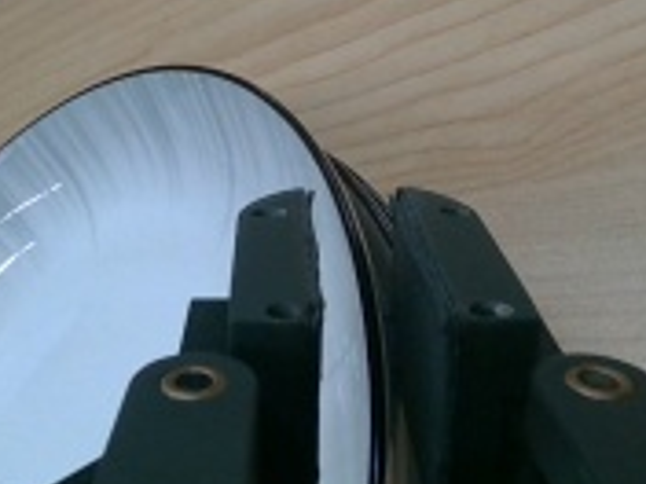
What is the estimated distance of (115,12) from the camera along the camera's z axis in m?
0.294

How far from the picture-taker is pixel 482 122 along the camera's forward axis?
0.582ft

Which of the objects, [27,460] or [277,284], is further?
[27,460]

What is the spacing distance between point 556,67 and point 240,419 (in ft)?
0.437

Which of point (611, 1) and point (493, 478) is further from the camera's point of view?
point (611, 1)

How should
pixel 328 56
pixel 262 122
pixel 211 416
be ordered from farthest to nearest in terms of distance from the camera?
1. pixel 328 56
2. pixel 262 122
3. pixel 211 416

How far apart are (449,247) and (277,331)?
0.024 m

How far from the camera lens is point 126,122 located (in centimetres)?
18.2

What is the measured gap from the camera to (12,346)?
0.657 feet

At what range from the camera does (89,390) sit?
18.3cm

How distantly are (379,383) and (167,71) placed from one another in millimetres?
104

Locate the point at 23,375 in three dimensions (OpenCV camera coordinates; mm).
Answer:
(-74, 33, 195)

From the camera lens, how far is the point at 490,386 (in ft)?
0.246

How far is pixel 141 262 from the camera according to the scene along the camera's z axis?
18.6 cm

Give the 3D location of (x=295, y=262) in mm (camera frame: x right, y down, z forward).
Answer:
(-3, 2, 83)

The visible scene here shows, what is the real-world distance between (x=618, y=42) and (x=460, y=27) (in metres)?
0.040

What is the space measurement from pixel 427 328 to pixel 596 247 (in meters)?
0.082

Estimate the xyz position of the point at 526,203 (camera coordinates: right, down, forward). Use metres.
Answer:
(0.041, -0.008, 0.163)

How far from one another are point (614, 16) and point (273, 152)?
3.20 inches

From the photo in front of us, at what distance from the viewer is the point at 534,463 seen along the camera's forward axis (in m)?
0.070

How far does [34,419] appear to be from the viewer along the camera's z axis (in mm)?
188

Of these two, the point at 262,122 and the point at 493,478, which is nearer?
the point at 493,478

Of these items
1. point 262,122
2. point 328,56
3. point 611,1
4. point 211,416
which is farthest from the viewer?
point 328,56
